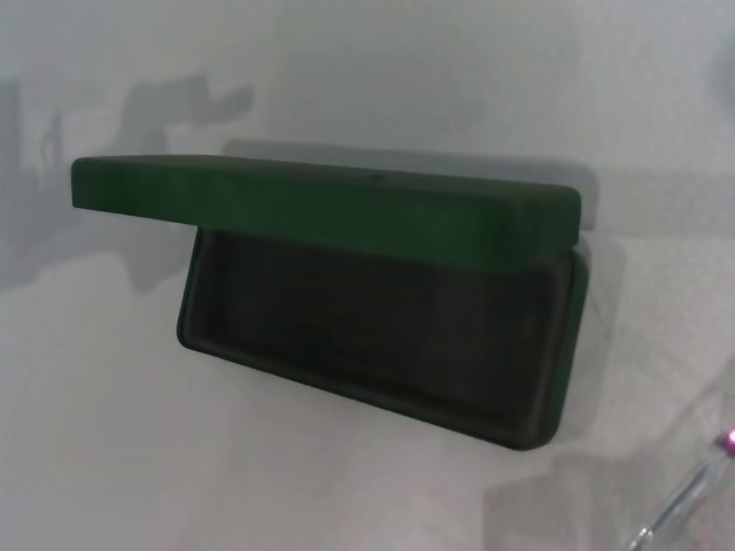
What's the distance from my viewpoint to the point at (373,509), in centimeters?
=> 24.4
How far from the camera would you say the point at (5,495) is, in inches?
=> 13.8
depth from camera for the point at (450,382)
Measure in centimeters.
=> 22.9
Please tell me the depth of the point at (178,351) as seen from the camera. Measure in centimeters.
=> 30.1
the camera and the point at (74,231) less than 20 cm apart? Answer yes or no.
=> No.
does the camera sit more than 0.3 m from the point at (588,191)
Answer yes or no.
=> No.
